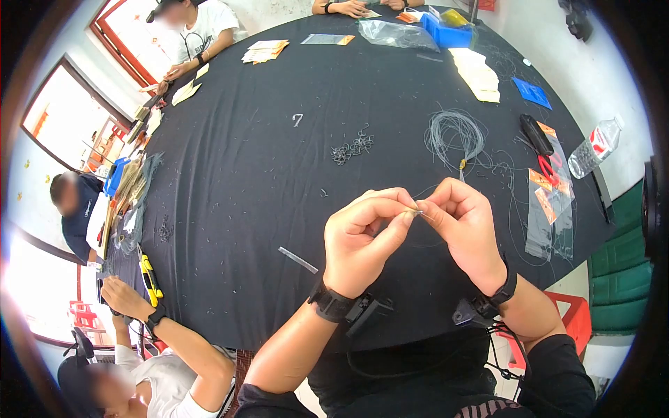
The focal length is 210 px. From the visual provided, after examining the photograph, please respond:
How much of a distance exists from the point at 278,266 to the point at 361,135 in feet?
0.90

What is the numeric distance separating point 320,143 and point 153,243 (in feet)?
1.62

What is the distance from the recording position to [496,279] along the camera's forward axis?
17.9cm

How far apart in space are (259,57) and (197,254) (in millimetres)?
657

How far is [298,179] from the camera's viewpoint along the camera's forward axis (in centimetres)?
36.9

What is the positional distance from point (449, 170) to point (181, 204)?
1.864 ft

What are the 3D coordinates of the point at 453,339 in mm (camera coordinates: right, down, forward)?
(243, 263, 324)

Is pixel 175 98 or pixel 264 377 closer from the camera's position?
pixel 264 377

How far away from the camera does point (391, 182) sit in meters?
0.34

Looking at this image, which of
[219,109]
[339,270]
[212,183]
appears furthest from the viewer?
[219,109]

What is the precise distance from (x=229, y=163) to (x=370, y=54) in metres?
0.47

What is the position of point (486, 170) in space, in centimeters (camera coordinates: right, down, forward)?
(27.9, -7.3, 31.0)

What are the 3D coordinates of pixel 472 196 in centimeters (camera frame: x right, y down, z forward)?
(14.7, -1.5, 19.2)

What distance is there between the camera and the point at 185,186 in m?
0.43

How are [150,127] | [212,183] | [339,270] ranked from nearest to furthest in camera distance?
1. [339,270]
2. [212,183]
3. [150,127]

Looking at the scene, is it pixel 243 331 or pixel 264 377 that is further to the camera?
pixel 243 331

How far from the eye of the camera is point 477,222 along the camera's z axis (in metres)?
0.18

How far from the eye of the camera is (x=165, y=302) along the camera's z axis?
1.126 ft

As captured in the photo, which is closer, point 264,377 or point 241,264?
point 264,377

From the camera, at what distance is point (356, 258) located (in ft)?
0.65

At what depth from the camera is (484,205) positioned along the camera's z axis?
0.604ft

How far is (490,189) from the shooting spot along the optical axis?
0.972 feet

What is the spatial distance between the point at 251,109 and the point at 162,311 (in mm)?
512
